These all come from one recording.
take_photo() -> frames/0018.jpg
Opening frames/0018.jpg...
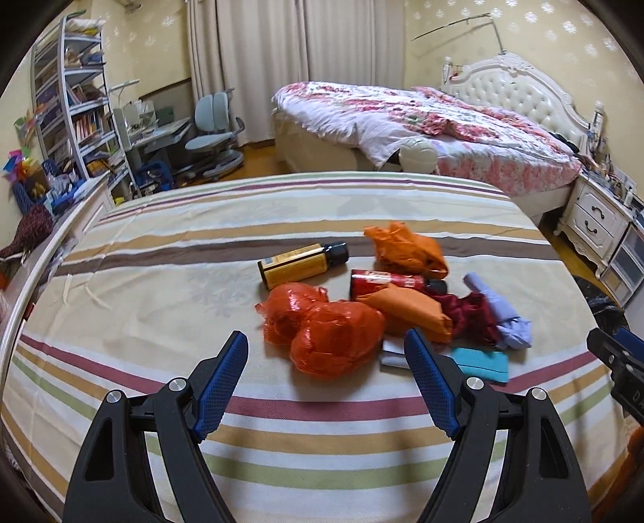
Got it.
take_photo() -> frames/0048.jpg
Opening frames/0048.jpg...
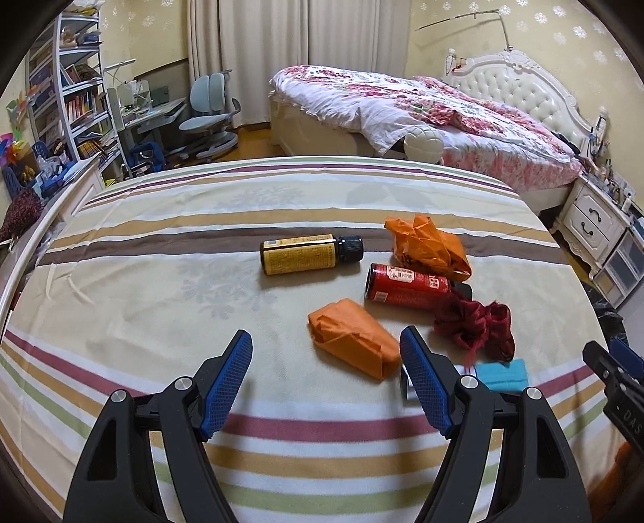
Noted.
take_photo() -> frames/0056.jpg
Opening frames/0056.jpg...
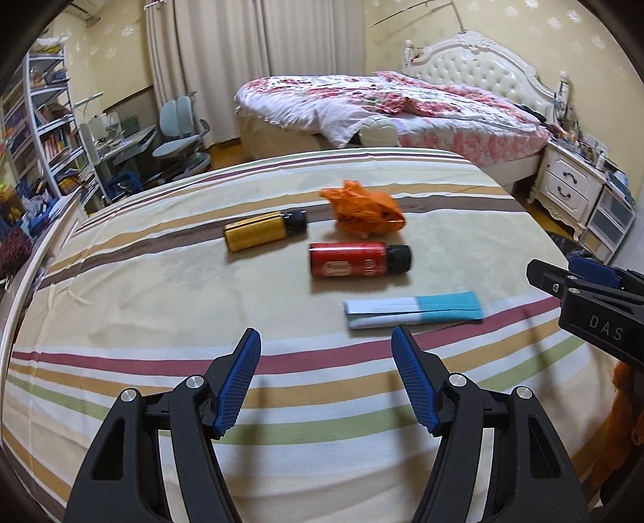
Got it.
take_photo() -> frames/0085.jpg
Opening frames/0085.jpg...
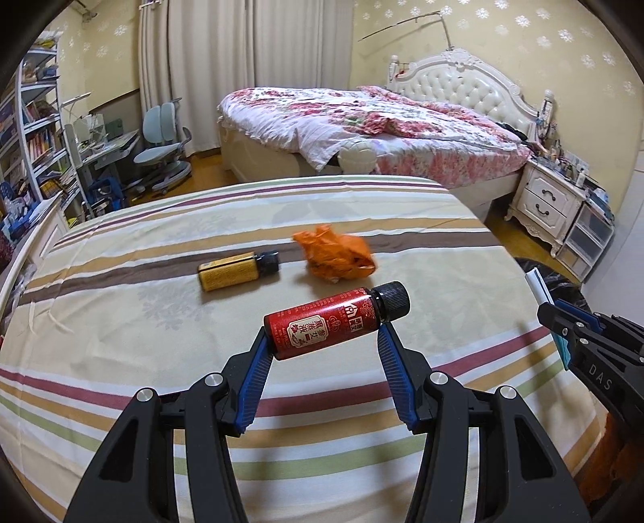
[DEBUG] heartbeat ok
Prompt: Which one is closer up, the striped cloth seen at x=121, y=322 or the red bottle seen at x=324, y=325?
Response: the red bottle

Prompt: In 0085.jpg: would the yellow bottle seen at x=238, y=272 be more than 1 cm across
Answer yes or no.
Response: yes

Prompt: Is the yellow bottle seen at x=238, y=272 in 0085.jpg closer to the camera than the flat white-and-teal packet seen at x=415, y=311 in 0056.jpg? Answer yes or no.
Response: no

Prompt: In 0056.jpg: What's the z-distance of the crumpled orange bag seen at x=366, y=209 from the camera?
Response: about 17.8 cm

